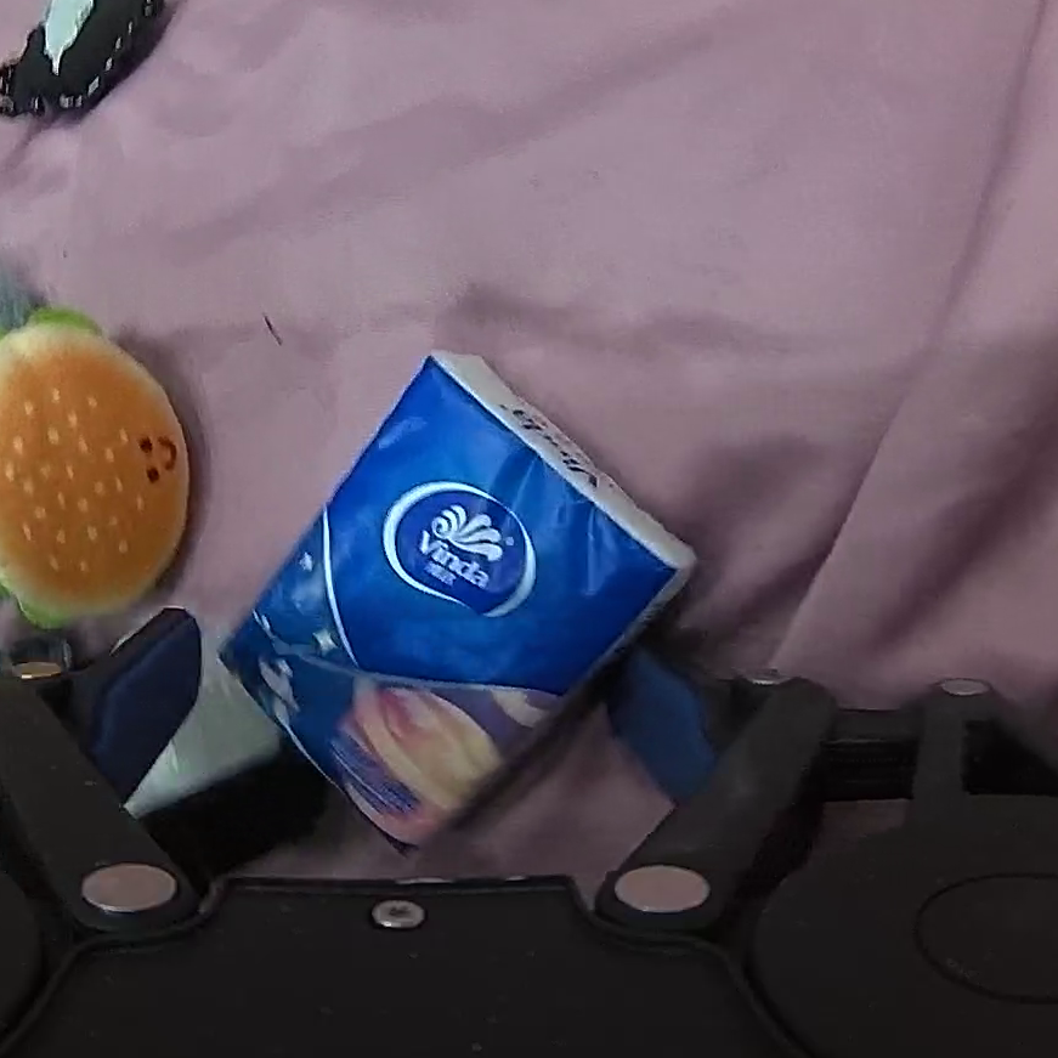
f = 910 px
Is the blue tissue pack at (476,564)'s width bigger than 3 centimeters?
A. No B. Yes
B
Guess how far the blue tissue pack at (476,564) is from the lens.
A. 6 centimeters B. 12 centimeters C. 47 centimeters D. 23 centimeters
B
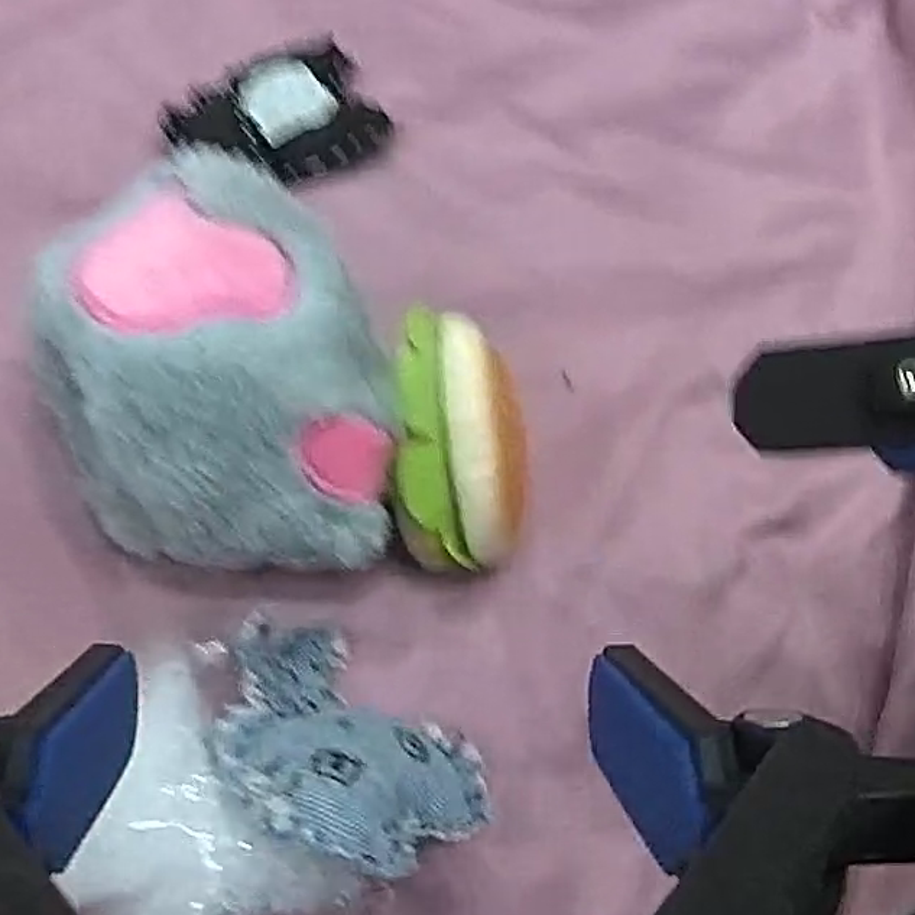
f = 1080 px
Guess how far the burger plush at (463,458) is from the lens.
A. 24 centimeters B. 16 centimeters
A
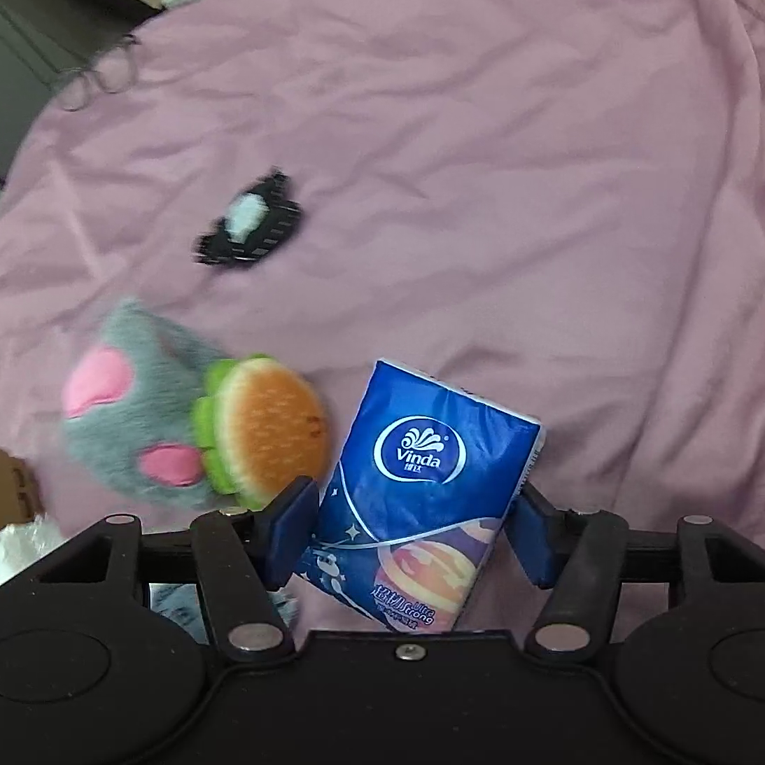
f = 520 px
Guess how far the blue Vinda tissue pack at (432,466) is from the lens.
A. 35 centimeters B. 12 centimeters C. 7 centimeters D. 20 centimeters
B
